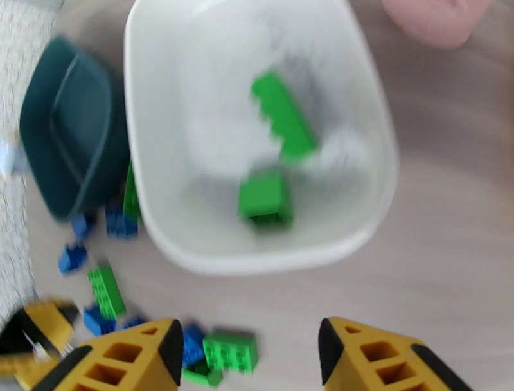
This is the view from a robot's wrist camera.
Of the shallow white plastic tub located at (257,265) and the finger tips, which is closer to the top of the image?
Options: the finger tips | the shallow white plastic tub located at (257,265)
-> the shallow white plastic tub located at (257,265)
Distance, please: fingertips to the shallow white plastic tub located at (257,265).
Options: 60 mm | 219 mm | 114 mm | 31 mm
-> 60 mm
